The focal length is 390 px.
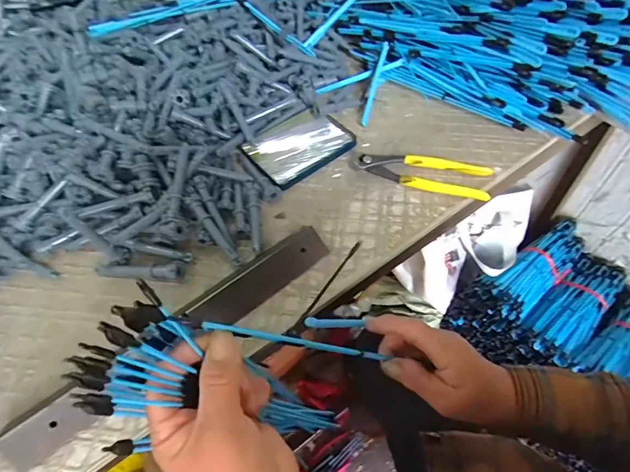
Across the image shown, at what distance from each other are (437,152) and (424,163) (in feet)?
0.13

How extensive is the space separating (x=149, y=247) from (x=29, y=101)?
235mm

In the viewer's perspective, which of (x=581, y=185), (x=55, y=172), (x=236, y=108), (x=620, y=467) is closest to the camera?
(x=620, y=467)

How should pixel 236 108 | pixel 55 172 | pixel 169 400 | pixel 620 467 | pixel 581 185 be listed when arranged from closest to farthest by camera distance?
pixel 169 400 < pixel 620 467 < pixel 55 172 < pixel 236 108 < pixel 581 185

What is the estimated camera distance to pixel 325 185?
19.29 inches

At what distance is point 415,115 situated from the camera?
1.796ft

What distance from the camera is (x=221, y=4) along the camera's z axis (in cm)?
61.7

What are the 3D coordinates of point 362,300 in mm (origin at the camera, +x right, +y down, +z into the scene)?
(126, 169, 1009)

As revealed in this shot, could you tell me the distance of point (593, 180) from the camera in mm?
745

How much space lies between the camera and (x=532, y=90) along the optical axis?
0.49m

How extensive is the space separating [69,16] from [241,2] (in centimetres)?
29.2

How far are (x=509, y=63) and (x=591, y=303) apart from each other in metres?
0.53

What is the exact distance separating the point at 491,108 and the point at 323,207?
0.27m

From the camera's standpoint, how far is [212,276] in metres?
0.43

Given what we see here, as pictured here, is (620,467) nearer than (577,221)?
Yes

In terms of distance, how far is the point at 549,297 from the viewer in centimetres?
77.1

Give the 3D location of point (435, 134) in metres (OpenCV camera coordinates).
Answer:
(0.166, -0.139, 0.521)

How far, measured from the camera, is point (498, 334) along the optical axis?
795 mm

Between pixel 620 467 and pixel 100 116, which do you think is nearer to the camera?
pixel 620 467

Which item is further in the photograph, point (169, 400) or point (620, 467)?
point (620, 467)

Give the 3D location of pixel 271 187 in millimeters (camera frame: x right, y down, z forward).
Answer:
(-50, -58, 476)

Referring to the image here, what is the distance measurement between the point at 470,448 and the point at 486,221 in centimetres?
50.6

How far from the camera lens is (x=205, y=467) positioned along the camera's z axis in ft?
0.73
